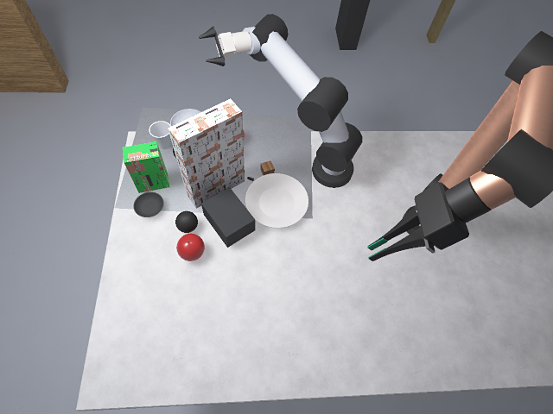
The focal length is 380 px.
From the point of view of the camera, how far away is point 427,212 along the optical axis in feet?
2.14

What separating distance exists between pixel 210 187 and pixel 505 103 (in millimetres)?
790

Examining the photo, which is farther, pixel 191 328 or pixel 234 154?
pixel 234 154

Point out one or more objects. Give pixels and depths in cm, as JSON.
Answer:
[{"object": "box", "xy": [228, 216], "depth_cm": 111.2}, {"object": "bowl", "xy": [149, 204], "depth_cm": 119.7}, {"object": "plate", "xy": [276, 200], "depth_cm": 123.1}]

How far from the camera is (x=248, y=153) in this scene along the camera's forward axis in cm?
132.3

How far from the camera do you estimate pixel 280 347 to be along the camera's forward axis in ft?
3.31

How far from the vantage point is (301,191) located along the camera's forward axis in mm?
1237

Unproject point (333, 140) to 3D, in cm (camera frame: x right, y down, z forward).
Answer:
(17.1, -20.0, 112.4)

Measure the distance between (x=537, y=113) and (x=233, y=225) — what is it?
765 millimetres

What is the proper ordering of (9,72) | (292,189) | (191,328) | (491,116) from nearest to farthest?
(491,116)
(191,328)
(292,189)
(9,72)

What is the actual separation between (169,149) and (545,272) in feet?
4.18

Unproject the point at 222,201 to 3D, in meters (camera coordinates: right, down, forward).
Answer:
(-0.163, -0.017, 1.137)

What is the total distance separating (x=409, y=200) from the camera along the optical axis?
1.26 metres

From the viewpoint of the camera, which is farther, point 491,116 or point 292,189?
point 292,189

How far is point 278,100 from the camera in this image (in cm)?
253.2

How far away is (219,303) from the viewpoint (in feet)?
3.48

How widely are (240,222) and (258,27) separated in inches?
25.13

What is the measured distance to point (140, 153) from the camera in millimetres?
1095
